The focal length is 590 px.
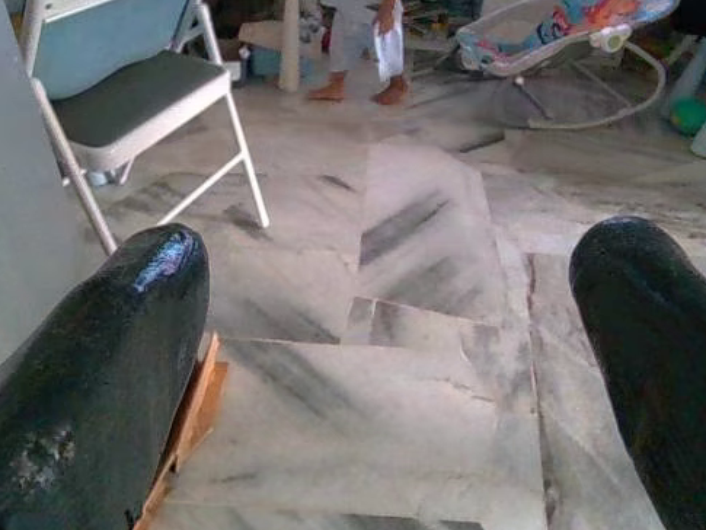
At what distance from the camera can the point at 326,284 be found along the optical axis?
1.21 meters

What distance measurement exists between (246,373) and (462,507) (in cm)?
40.9

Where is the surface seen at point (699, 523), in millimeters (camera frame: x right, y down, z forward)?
(41, 31, 73)

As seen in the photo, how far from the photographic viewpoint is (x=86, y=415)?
0.203 ft

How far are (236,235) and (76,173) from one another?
50.1 cm

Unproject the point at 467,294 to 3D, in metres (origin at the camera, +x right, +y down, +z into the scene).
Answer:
(0.234, 0.059, 1.214)

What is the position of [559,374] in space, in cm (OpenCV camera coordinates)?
(37.1, 19.6, 107.7)

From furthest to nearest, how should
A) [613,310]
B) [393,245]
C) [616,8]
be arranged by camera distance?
[616,8] → [393,245] → [613,310]

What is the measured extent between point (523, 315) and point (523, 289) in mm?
79

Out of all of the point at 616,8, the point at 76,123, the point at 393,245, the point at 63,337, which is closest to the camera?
the point at 63,337

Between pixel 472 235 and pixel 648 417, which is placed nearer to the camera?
pixel 648 417

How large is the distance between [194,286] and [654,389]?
6.8 centimetres

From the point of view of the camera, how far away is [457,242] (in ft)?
4.41

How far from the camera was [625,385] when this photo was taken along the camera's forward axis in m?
0.09

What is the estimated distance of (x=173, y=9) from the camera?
101.5cm

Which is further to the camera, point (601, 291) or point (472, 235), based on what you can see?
point (472, 235)

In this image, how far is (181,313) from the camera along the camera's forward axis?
0.292 ft

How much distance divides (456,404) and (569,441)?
0.617ft

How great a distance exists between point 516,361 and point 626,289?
3.454 ft

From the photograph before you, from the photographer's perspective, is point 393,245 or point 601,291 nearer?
point 601,291

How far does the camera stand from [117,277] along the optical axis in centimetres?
7.6

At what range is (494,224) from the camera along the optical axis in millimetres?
1400

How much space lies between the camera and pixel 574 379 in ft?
3.51
